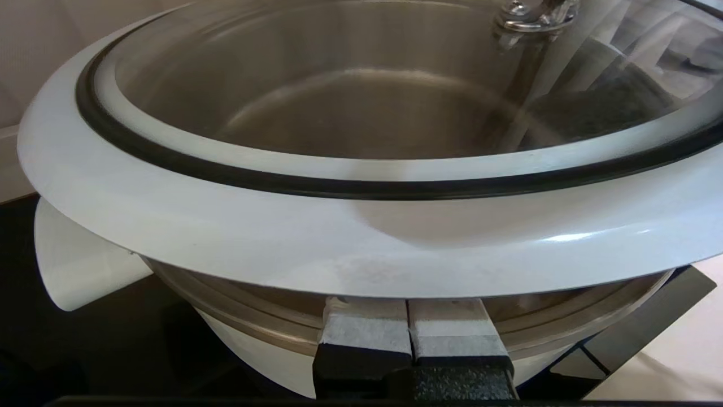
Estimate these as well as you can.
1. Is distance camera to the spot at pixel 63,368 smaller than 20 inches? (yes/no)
yes
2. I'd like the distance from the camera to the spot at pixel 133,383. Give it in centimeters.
Its depth is about 22.2 centimeters.
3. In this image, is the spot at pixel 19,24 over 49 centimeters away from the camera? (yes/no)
no
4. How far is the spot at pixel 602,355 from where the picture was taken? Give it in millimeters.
It's about 235 millimeters away.
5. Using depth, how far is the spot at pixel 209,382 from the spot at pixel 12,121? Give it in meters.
Just about 0.330 meters.
